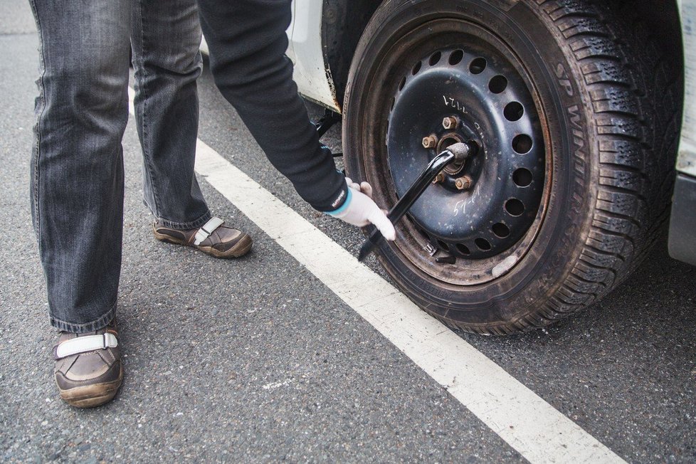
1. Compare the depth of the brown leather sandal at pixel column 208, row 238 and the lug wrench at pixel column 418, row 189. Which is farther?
The brown leather sandal.
